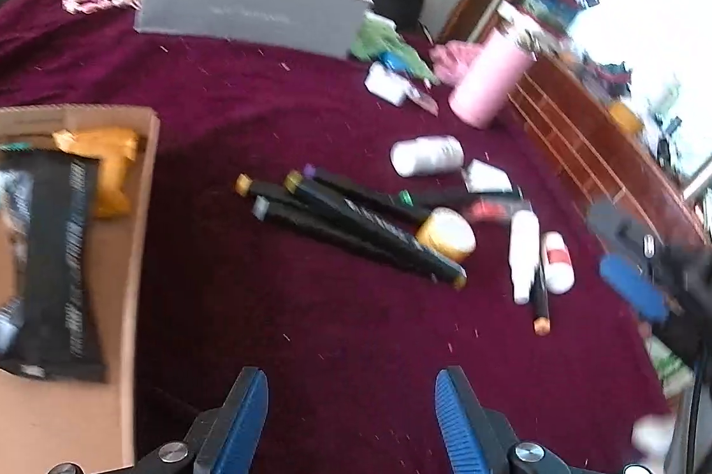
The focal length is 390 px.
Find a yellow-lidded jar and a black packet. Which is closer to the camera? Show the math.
Yellow-lidded jar: pixel (445, 233), depth ≈ 28.9 cm
Black packet: pixel (53, 262), depth ≈ 15.1 cm
Compare the depths: 15.1 < 28.9
Answer: black packet
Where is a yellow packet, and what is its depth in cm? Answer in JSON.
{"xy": [111, 166], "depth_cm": 21.0}
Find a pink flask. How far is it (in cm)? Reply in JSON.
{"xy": [490, 80], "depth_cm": 45.6}
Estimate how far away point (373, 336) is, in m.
0.252
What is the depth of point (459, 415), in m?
0.091
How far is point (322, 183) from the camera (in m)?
0.301
